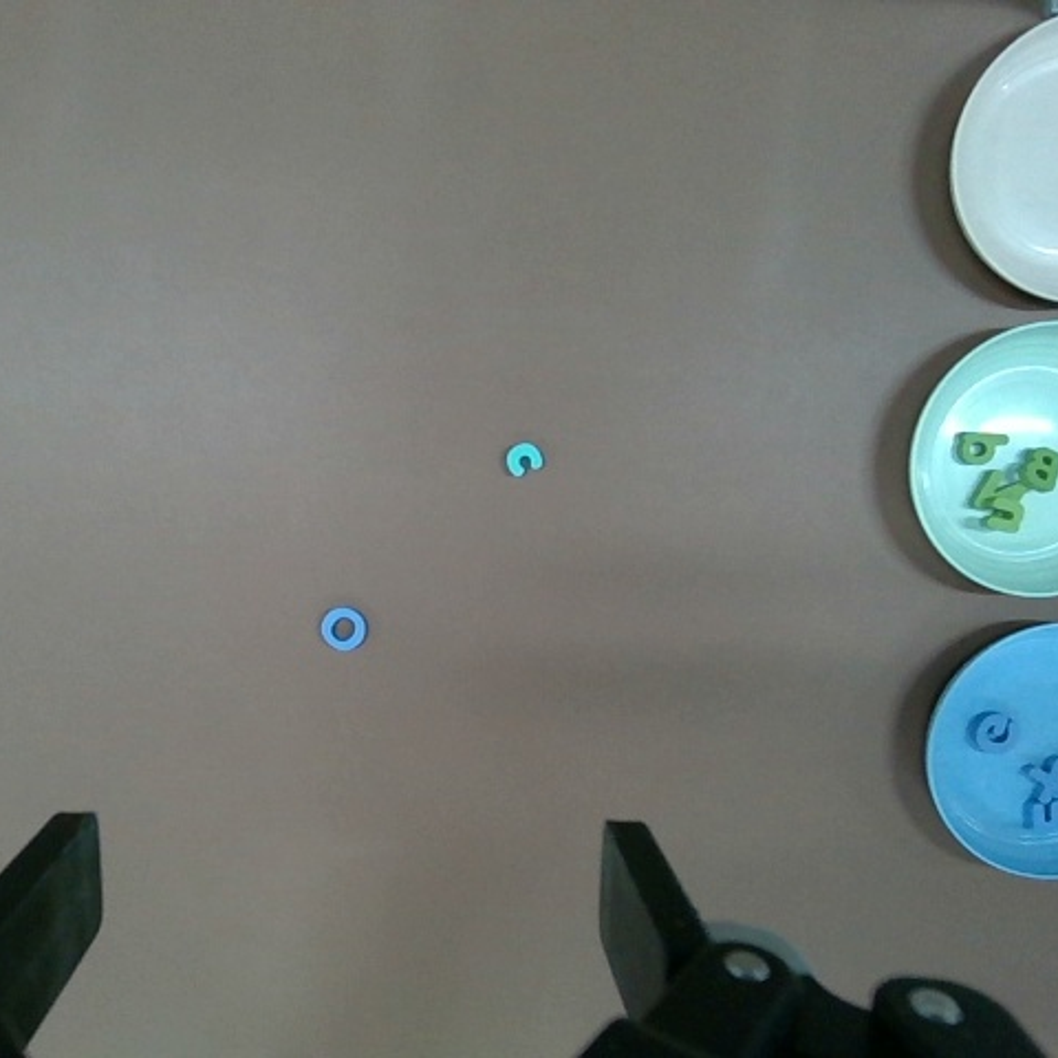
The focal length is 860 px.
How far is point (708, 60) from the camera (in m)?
0.608
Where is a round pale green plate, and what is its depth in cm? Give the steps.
Pixel: (1028, 384)
Edge pixels: (1006, 331), (1006, 591)
Size in the image = 591 - 331 = 260 px
Real size: about 18.8 cm
Depth = focal length * real size / size in the image = 860 * 18.8 / 260 = 62.2 cm
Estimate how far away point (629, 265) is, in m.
0.623
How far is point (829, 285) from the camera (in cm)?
62.3
